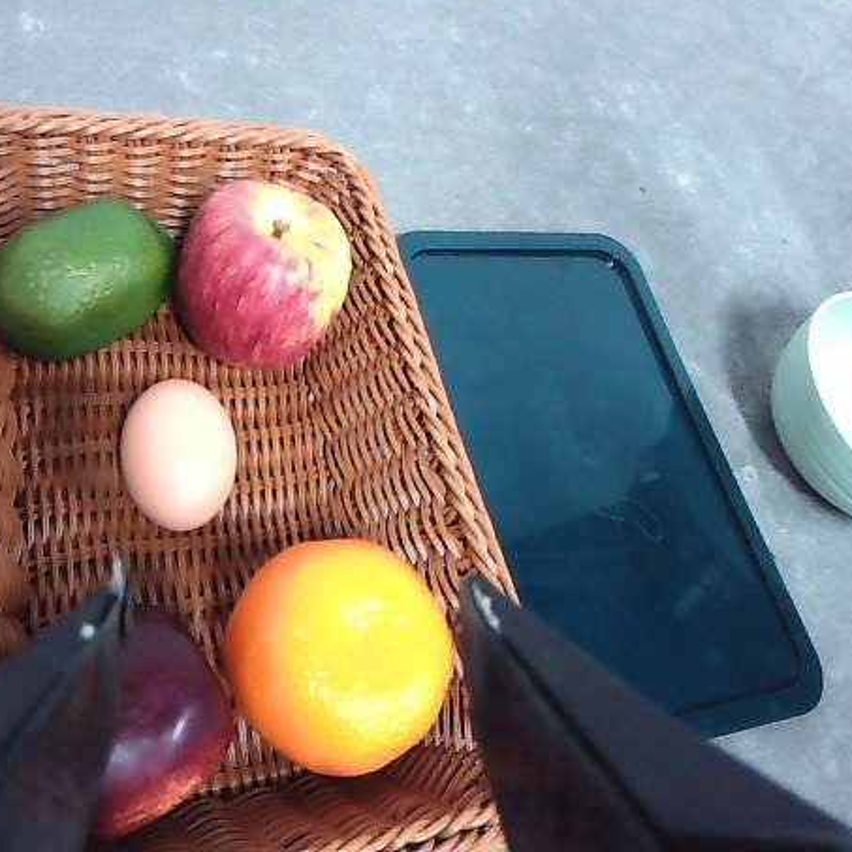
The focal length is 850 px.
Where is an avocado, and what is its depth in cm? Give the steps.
Position in the image: (76, 275)
Edge pixels: (47, 217), (110, 344)
Size in the image = √((110 - 47)² + (344 - 217)²) = 142 px
Actual size ≈ 5.4 cm
Depth = focal length · actual size / size in the image = 850 · 5.4 / 142 = 32.3 cm
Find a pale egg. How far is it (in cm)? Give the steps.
Position in the image: (179, 452)
Edge pixels: (179, 380), (179, 531)
Size in the image = 531 - 380 = 151 px
Actual size ≈ 5.8 cm
Depth = focal length · actual size / size in the image = 850 · 5.8 / 151 = 32.6 cm
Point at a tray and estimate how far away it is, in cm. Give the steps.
Position in the image: (582, 441)
Edge pixels: (490, 233), (719, 737)
Size in the image = √((719 - 490)² + (737 - 233)²) = 554 px
Actual size ≈ 27.4 cm
Depth = focal length · actual size / size in the image = 850 · 27.4 / 554 = 42.0 cm
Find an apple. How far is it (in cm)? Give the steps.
Position in the image: (264, 271)
Edge pixels: (218, 359), (301, 194)
Size in the image = √((301 - 218)² + (359 - 194)²) = 185 px
Actual size ≈ 7.7 cm
Depth = focal length · actual size / size in the image = 850 · 7.7 / 185 = 35.4 cm
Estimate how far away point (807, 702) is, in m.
0.401
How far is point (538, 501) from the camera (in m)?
0.411
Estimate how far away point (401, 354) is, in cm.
35.3
